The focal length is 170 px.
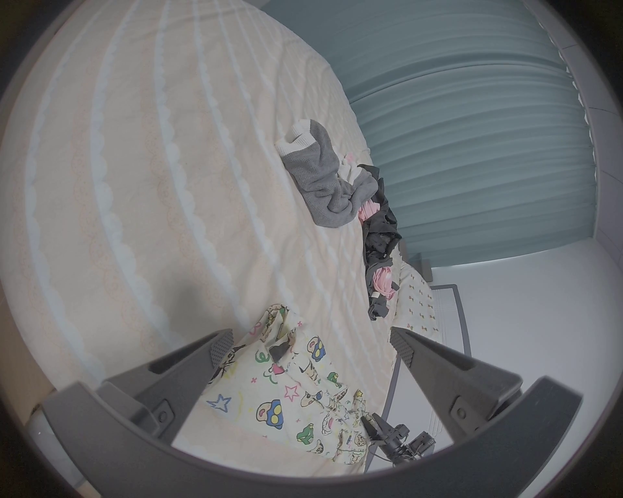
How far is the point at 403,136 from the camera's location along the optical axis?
1046 millimetres

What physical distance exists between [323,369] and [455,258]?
1741 mm

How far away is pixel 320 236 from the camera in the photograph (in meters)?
0.336

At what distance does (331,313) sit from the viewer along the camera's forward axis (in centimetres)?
32.9

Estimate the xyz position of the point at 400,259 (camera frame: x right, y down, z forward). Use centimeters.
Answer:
(68.3, 7.8, 118.8)

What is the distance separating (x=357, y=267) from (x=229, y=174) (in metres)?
0.402

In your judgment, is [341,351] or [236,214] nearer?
[236,214]

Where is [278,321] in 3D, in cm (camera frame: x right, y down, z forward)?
(-4.3, 9.7, 21.3)

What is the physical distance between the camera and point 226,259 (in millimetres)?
177

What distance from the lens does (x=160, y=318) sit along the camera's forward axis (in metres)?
0.110

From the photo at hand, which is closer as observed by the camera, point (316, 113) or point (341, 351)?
point (341, 351)

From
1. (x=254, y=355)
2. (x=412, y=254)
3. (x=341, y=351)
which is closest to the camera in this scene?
(x=254, y=355)

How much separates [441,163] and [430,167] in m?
0.099

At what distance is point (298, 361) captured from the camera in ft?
0.709

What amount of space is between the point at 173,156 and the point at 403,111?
1498 millimetres

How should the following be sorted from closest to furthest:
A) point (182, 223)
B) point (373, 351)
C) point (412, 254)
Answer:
point (182, 223) → point (373, 351) → point (412, 254)

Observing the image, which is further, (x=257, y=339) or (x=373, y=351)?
(x=373, y=351)

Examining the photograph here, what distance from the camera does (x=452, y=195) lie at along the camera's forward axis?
42.49 inches

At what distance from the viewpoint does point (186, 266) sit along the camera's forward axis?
0.139 metres

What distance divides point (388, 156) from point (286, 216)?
133.2 centimetres

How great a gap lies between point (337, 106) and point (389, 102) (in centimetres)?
69.6

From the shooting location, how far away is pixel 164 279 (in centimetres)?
11.9

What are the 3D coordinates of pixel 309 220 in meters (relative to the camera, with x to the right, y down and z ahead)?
(-0.002, -0.053, 0.311)
